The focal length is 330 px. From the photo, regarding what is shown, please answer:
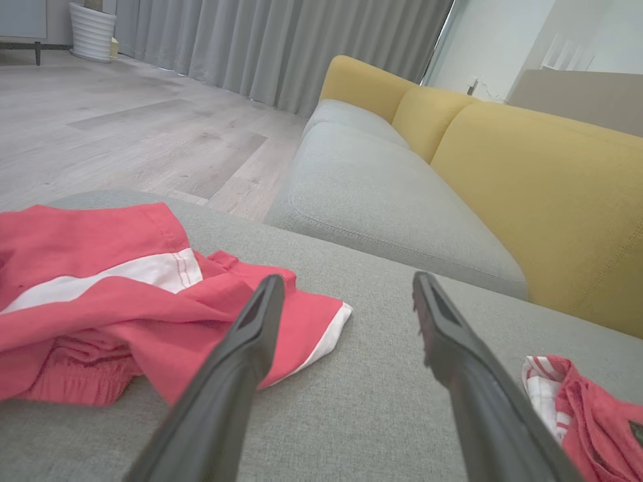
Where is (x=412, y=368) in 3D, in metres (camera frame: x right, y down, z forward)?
(0.076, 0.106, 0.263)

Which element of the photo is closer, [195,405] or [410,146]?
[195,405]

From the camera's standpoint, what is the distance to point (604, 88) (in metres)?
1.070

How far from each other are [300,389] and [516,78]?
2011 mm

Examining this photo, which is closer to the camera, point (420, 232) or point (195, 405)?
point (195, 405)

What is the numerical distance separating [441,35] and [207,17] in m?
2.324

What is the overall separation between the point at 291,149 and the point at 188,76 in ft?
6.458

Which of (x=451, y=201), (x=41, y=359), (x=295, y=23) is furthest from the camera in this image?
(x=295, y=23)

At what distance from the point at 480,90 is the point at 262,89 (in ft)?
7.576

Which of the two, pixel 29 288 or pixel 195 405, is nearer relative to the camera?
pixel 195 405

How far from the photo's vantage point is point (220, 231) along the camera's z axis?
389 mm

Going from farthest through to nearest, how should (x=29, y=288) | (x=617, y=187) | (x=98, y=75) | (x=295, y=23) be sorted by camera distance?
(x=295, y=23) → (x=98, y=75) → (x=617, y=187) → (x=29, y=288)

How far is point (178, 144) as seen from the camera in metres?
1.681

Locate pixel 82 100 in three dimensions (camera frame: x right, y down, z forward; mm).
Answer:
(-1266, -750, 1818)

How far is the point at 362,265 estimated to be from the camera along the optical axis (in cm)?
41.3

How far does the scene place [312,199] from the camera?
0.641 meters

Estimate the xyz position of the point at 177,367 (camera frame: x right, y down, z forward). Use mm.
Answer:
(-74, 65, 169)

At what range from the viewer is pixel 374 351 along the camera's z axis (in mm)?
269

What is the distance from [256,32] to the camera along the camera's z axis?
3328 mm

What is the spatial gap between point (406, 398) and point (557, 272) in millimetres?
611

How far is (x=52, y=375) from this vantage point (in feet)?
0.542

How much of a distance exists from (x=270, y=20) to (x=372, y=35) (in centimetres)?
100.9

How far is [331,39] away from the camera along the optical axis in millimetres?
3352
